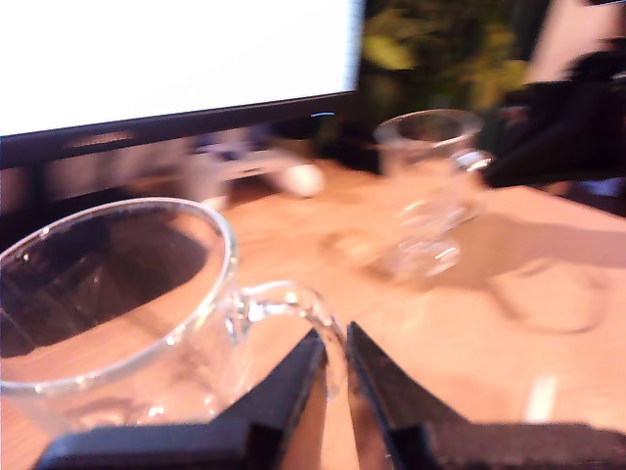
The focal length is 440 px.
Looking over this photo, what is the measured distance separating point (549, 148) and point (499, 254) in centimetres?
20.9

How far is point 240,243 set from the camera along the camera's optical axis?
418 millimetres

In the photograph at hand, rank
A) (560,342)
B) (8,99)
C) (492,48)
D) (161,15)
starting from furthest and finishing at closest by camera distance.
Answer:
(492,48) → (560,342) → (161,15) → (8,99)

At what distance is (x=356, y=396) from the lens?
0.11 meters

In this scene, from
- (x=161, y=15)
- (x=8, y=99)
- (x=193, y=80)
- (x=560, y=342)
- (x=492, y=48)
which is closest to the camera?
(x=8, y=99)

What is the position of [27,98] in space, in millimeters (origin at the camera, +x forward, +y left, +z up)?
(245, 163, 81)

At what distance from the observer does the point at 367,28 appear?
50.4 cm

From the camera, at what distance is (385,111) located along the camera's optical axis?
0.55 m

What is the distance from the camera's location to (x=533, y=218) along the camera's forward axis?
55.7 centimetres

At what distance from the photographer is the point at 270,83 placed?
1.249 ft

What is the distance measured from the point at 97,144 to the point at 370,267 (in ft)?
0.80

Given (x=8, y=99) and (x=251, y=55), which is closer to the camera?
(x=8, y=99)

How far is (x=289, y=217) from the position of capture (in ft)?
1.56

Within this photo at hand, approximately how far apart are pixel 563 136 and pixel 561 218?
339 millimetres

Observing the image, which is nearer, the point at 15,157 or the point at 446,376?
the point at 15,157

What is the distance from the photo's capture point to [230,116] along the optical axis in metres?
0.36

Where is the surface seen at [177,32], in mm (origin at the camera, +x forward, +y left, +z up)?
(300, 99, 143)

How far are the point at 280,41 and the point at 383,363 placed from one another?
340 mm

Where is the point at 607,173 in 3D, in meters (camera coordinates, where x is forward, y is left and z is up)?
(0.273, -0.174, 0.043)

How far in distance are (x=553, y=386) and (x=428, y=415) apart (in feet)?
0.91

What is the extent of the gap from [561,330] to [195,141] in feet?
1.49

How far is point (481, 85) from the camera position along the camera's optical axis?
0.66m

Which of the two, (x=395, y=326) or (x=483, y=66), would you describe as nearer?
(x=395, y=326)
